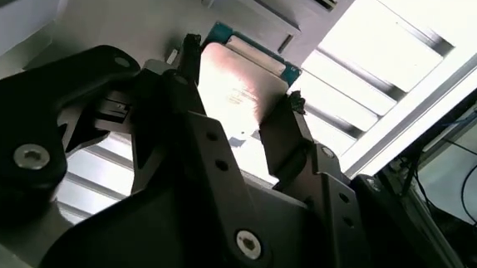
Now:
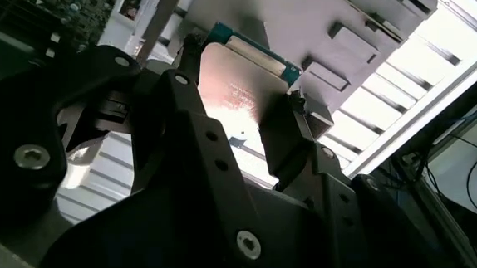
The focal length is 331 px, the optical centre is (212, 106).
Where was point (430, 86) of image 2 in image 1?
[402, 94]
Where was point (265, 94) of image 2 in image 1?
moved
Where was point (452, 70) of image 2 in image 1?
[439, 67]
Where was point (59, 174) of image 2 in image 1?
on the gripper
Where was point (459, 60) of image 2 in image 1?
[449, 49]
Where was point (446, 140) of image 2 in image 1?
[438, 146]
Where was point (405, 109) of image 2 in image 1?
[362, 133]
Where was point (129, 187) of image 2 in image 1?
out of view
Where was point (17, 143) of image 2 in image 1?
on the gripper
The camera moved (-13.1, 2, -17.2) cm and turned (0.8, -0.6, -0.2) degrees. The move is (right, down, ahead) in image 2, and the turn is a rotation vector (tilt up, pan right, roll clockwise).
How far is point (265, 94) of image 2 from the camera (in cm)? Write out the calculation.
Same point in image 1: it moved, so can't triangulate
Depth by eye ≈ 14.8 cm
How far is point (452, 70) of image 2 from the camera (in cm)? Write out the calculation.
Same point in image 1: (439, 67)
Lens distortion: small
Without the rotation = (439, 67) rotated by (-0.8, 0.6, 0.2) degrees = (444, 72)
Shift in x = 444 - 452 = -8 px, too small to triangulate
Depth by eye ≈ 38.6 cm
